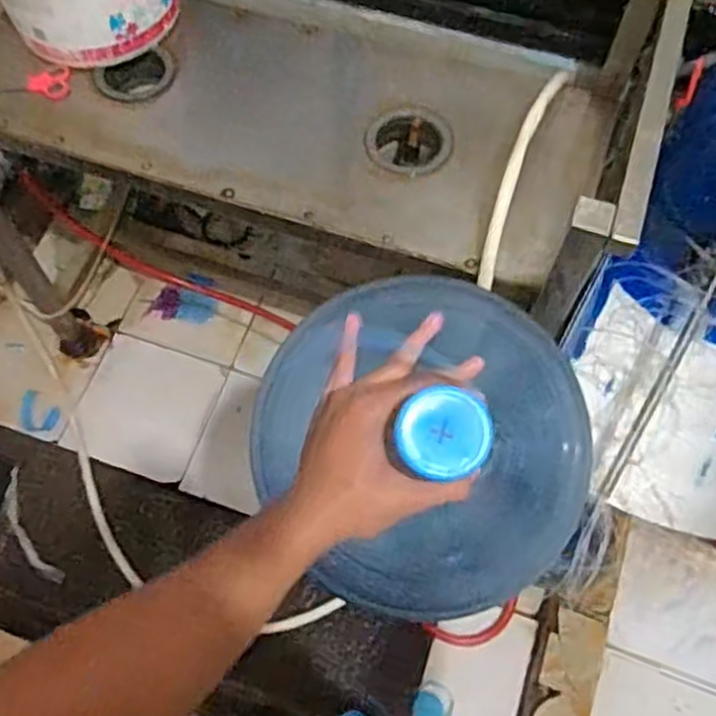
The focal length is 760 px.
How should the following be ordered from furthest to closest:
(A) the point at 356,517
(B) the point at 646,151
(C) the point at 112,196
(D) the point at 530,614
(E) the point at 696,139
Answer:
(C) the point at 112,196 → (D) the point at 530,614 → (E) the point at 696,139 → (B) the point at 646,151 → (A) the point at 356,517

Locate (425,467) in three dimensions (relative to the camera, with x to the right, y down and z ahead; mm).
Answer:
(38, 62, 438)

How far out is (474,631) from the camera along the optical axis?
145.7 centimetres

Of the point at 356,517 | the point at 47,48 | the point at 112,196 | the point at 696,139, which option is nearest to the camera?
the point at 356,517

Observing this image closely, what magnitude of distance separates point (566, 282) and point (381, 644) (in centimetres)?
88.0

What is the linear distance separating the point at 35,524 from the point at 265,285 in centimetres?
72.7

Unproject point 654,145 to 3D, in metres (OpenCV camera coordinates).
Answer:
(0.318, -0.231, 0.817)

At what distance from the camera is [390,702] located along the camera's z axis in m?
1.426

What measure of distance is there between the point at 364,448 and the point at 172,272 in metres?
1.417

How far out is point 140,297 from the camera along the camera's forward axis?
1.724 m

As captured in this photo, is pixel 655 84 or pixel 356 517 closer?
pixel 356 517

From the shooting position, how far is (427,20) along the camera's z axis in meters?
1.228

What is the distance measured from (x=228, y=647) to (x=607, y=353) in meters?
0.754

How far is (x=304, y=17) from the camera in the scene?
120.4 cm

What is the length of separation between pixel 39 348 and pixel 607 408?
4.063 feet

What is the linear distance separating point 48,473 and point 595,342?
117.6 cm

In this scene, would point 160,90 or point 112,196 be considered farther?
point 112,196

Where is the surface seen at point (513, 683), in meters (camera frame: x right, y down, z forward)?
(0.278, 0.585, 1.412)

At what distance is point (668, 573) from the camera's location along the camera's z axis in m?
1.504

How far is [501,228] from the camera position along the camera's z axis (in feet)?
3.093

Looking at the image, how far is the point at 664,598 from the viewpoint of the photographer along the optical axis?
1.501 metres

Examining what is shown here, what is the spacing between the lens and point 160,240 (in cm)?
177.0

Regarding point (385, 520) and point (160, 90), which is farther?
point (160, 90)
